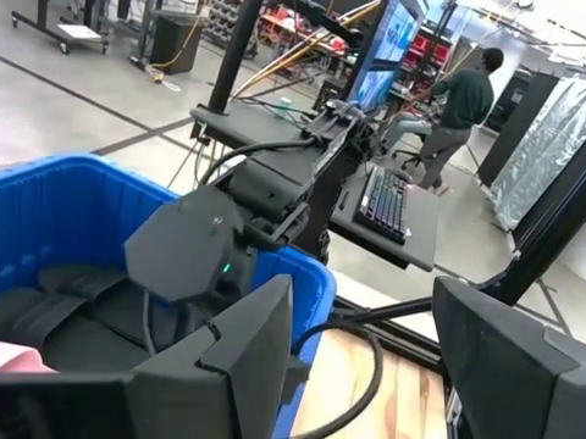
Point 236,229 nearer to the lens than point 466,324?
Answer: no
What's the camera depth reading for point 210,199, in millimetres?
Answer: Point 210,199 sits 263 millimeters from the camera.
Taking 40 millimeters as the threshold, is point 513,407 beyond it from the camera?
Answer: yes
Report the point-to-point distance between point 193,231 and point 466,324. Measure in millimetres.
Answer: The vector from point 193,231 to point 466,324 has a length of 199 millimeters.
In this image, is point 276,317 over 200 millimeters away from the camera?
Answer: no
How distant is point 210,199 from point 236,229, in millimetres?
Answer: The actual distance between point 236,229 and point 210,199 is close to 26 millimeters.
